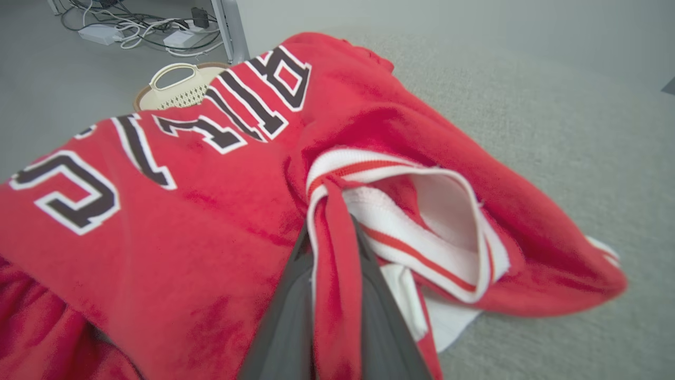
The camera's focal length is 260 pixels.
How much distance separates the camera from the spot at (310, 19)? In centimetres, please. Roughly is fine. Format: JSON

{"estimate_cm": 64}

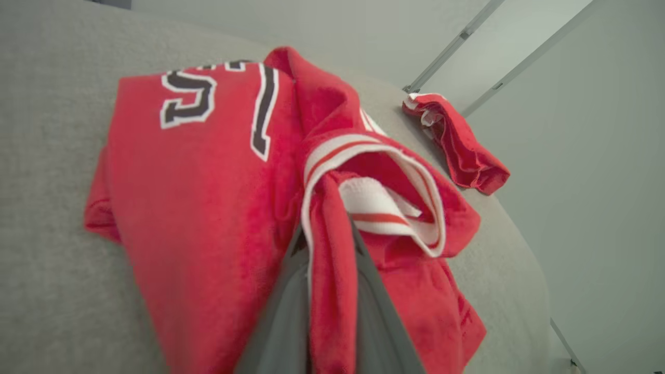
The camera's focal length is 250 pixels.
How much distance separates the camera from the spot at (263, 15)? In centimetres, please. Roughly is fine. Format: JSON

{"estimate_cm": 58}

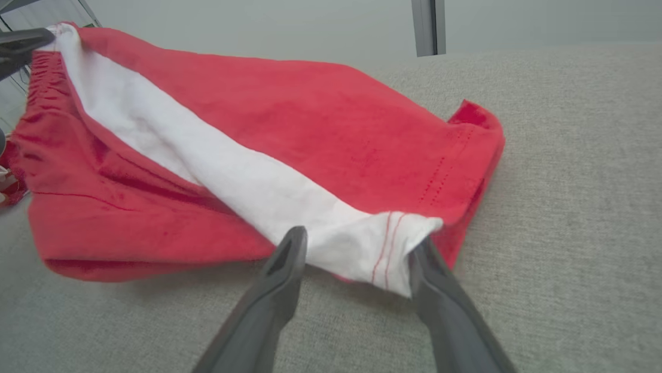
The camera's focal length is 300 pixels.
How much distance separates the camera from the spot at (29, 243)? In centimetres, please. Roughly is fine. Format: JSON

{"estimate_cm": 27}

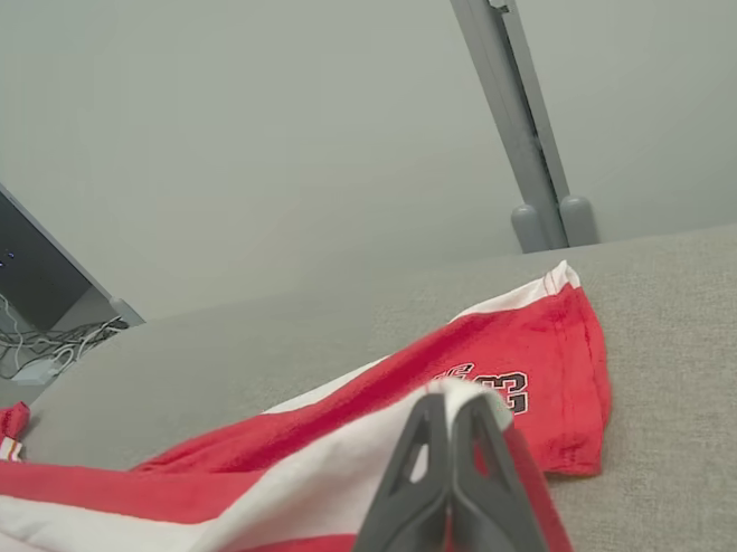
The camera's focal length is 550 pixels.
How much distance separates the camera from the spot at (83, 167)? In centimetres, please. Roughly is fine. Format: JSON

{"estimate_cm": 107}

